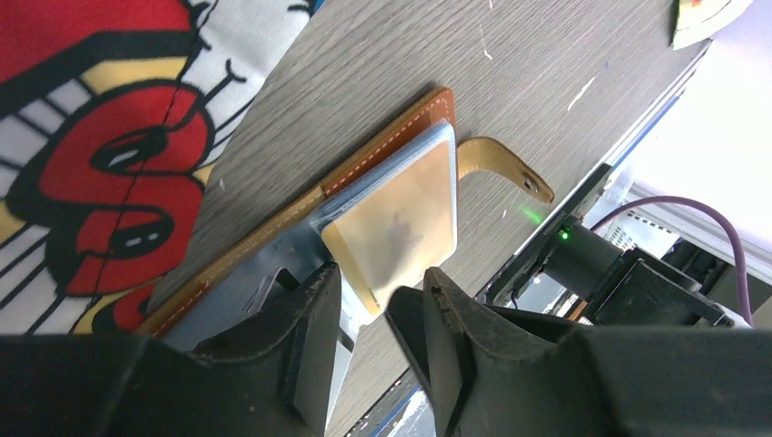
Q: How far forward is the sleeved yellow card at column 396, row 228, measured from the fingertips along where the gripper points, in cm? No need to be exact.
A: 1
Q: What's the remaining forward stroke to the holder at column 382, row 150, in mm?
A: 17
